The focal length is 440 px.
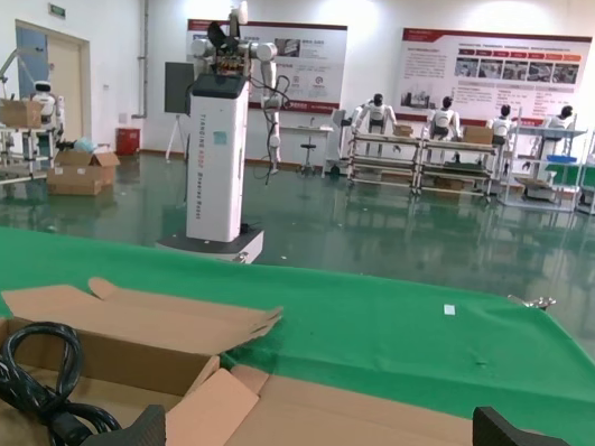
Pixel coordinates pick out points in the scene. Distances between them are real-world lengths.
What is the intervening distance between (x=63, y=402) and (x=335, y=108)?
651.2 centimetres

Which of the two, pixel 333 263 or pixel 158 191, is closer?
pixel 333 263

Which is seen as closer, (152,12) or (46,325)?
(46,325)

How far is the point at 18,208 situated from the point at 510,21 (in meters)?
6.360

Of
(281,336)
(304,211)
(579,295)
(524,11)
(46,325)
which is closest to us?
(46,325)

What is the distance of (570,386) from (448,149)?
5.711 m

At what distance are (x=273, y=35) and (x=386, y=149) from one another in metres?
2.353

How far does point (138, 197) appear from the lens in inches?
185.65

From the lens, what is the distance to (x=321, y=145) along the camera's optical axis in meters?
6.673

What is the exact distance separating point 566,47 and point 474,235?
11.546 ft

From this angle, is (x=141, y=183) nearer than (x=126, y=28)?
Yes

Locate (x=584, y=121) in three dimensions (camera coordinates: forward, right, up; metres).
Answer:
(6.023, 3.881, 1.372)

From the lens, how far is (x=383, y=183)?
6182mm

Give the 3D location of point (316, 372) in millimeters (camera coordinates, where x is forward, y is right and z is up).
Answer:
(500, 22, -172)

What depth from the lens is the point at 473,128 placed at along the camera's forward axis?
5937 millimetres

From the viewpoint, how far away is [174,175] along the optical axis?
236.27 inches

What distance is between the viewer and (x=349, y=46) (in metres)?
6.396

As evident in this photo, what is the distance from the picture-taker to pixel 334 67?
6.455m

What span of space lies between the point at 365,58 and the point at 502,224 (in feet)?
10.379

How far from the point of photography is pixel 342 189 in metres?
5.819

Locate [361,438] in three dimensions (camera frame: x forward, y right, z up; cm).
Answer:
(39.1, 5.8, -19.5)

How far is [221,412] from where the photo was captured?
14.70 inches

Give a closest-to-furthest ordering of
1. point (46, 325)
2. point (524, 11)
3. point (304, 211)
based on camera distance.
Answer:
point (46, 325), point (304, 211), point (524, 11)
